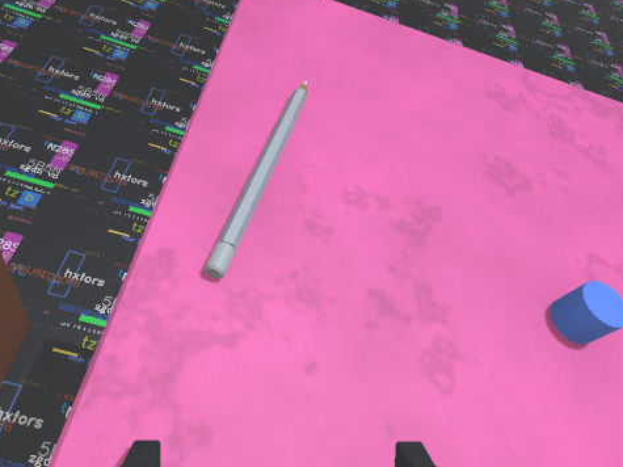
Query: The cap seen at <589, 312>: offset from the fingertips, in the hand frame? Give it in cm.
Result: 14.0 centimeters right / 2.7 centimeters up / 6.2 centimeters forward.
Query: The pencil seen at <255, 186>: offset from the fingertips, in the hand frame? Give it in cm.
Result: 0.9 centimeters left / 8.2 centimeters up / 7.7 centimeters forward.
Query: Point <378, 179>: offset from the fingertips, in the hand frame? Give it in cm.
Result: 5.6 centimeters right / 8.5 centimeters up / 11.2 centimeters forward.
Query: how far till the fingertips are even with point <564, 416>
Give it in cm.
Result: 4.7 centimeters.
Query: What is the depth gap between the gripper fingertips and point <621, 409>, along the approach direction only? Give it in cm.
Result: 5.5 centimeters.
